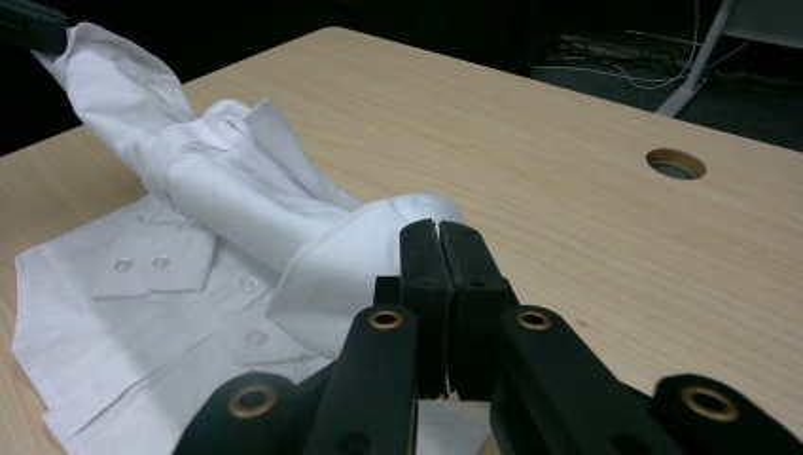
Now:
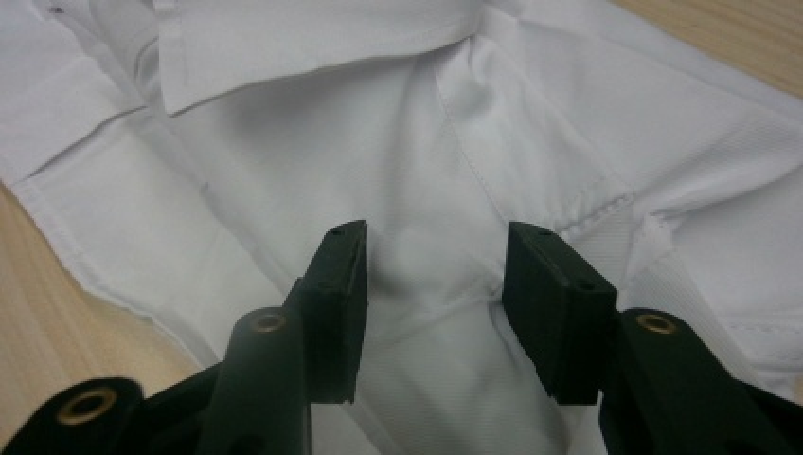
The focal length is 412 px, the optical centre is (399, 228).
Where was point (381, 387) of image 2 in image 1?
out of view
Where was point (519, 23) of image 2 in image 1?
hidden
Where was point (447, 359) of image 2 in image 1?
out of view
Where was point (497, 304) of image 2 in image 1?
out of view
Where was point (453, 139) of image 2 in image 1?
hidden
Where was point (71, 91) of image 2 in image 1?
[105, 368]
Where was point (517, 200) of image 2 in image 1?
hidden
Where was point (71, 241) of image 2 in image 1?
out of view
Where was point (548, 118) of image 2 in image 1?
hidden
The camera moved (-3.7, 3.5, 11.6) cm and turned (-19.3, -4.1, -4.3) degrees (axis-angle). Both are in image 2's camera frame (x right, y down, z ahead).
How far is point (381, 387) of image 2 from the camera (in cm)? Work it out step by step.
Match in image 1: out of view, so can't triangulate
Estimated depth ≈ 9.2 cm
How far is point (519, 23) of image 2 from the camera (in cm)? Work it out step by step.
Match in image 1: hidden, so can't triangulate
Estimated depth ≈ 15.2 cm
